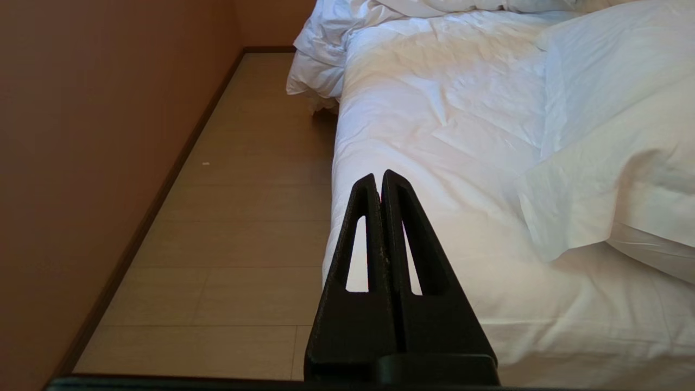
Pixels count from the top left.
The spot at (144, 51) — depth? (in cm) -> 127.5
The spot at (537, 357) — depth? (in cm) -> 40.9
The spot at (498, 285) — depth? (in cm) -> 42.2
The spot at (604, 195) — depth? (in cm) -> 33.9
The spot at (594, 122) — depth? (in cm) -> 46.8
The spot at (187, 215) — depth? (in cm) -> 131.1
